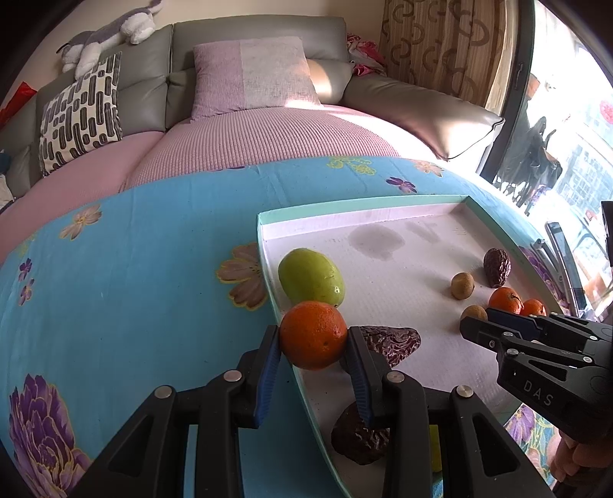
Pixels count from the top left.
> Of point (195, 408) and the mandarin seen at (313, 334), which sits deeper in the scene?
the mandarin seen at (313, 334)
> Which is more close to camera, point (203, 428) or point (141, 306)?
point (203, 428)
> Depth estimate for point (193, 217), please.
23.5 cm
> What's the depth to point (367, 191)?
29.5 cm
> Along the viewing direction, how far away is point (249, 360)?
8.6 cm
> How far is point (302, 452) from me, looking through this camera?
10.9 cm
